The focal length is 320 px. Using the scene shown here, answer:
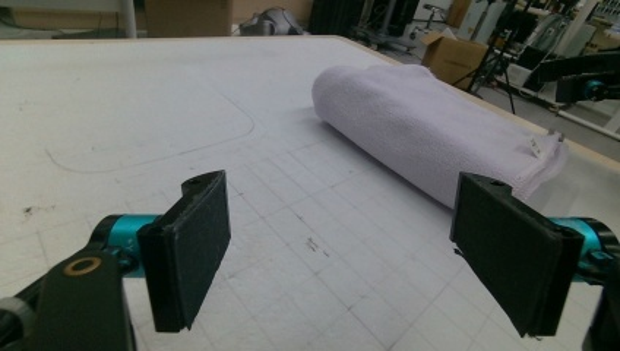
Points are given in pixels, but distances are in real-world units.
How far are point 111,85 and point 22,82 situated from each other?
61mm

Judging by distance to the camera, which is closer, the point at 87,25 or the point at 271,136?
the point at 271,136

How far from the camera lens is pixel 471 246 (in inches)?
3.56

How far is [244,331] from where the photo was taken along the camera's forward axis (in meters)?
0.14

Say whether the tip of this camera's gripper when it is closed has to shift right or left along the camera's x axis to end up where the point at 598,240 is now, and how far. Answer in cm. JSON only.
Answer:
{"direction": "right", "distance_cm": 5.5}

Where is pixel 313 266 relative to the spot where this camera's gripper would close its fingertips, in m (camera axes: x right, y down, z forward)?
(-0.008, 0.041, 0.056)

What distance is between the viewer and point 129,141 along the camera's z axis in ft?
0.73

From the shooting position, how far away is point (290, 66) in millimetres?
410

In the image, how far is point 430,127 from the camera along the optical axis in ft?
0.76

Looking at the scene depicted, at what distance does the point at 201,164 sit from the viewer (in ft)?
0.71

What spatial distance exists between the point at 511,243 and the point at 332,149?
0.653ft

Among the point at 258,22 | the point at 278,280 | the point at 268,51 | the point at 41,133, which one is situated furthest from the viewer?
the point at 258,22

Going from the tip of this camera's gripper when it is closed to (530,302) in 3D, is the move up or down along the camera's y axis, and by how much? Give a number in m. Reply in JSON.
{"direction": "down", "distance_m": 0.020}

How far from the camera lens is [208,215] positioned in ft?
0.27

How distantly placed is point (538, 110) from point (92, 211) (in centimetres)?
336.3

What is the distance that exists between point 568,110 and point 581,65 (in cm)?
327.5

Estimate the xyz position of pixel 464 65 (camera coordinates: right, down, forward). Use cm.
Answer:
(126.1, -90.5, 258.6)

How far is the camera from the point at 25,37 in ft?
5.67

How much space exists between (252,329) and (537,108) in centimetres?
338.3

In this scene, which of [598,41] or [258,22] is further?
[598,41]

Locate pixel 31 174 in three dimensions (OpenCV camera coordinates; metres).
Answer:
(-0.159, 0.000, 0.179)

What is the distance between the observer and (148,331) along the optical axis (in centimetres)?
12.7

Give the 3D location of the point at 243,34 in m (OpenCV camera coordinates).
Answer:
(-0.520, -1.099, 2.464)

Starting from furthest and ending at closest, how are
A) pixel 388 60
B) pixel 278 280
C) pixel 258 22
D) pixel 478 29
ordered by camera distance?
pixel 478 29, pixel 258 22, pixel 388 60, pixel 278 280

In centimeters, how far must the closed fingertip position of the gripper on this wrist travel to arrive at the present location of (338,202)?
10.3

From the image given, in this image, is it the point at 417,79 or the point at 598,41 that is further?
the point at 598,41

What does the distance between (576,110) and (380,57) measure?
3.31 metres
